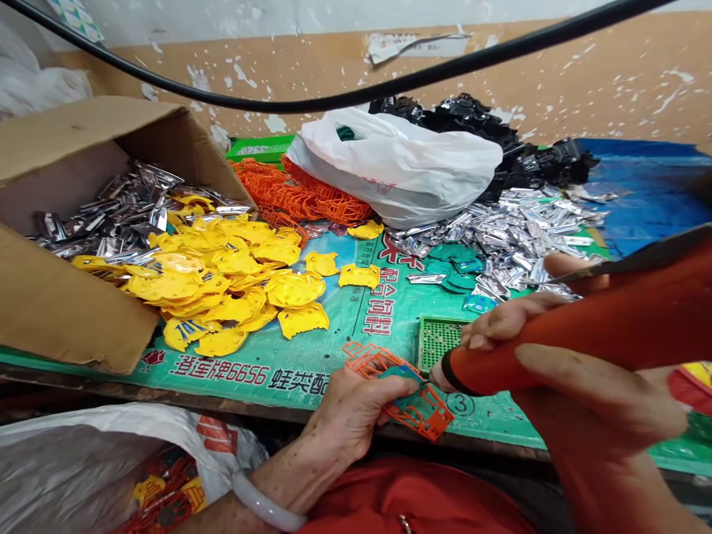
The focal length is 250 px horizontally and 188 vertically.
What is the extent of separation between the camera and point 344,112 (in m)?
0.417

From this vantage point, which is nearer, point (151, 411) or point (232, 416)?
point (151, 411)

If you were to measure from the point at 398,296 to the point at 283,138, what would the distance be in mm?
773

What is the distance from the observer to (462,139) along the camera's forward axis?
1.289 feet

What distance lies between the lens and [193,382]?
0.306 m

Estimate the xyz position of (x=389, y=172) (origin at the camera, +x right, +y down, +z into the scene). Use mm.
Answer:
(52, -190, 395)

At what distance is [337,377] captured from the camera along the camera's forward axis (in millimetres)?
241

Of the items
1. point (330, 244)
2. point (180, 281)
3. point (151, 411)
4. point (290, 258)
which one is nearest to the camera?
point (151, 411)

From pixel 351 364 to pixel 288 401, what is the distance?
0.333 ft

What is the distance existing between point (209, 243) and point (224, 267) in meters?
0.084

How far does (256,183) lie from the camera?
0.512 meters

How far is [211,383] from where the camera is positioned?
0.305 m

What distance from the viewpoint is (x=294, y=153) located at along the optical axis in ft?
1.672

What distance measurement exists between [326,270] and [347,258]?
54mm

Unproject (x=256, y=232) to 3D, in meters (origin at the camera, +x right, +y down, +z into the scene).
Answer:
(-0.177, -0.081, 0.458)

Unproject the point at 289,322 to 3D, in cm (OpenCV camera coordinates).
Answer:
(-9.5, 10.6, 35.9)

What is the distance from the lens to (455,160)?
379 mm

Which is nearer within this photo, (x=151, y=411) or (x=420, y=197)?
(x=151, y=411)

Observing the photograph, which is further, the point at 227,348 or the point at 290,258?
the point at 290,258

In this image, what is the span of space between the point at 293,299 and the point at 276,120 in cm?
76.3

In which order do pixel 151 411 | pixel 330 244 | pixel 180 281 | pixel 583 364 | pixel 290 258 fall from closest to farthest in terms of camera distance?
pixel 583 364, pixel 151 411, pixel 180 281, pixel 290 258, pixel 330 244

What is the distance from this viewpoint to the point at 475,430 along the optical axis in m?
0.245

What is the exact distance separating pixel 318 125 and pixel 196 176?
25.8cm
